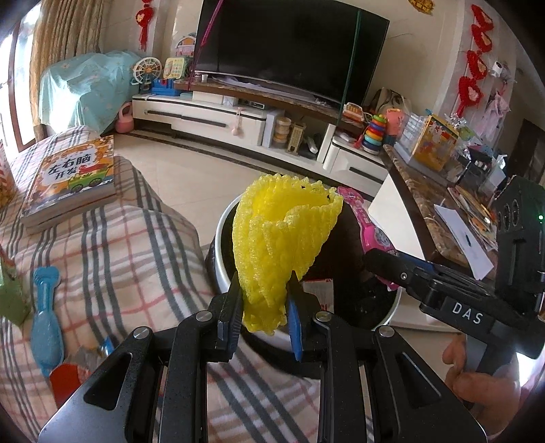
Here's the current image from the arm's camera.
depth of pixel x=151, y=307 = 14.0 cm
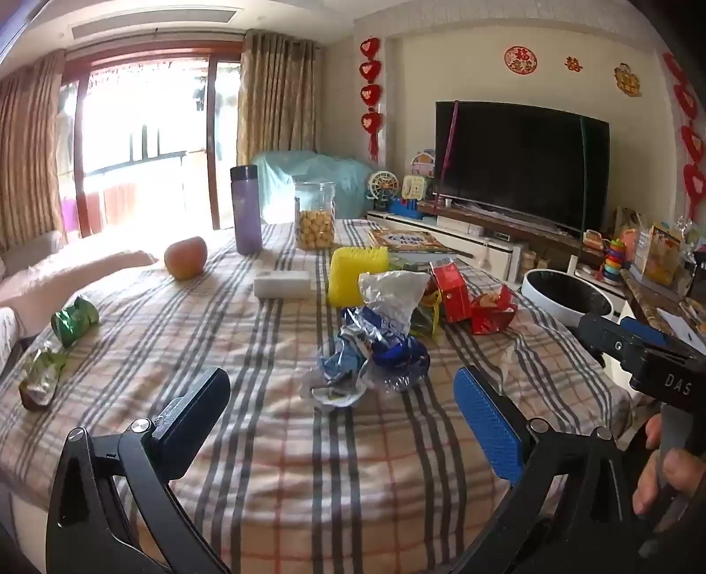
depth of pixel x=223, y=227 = 253.8 cm
